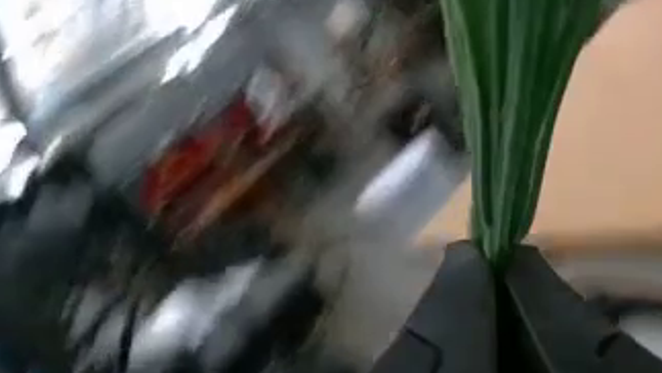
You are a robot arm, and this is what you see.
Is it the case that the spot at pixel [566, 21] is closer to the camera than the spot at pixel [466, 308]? No.
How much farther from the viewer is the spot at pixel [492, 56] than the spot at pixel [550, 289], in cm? 2.5 centimetres.
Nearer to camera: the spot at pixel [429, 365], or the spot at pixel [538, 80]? The spot at pixel [429, 365].
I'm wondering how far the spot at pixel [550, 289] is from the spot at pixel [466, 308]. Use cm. 1.3 centimetres.
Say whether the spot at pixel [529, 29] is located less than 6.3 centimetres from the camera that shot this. No.
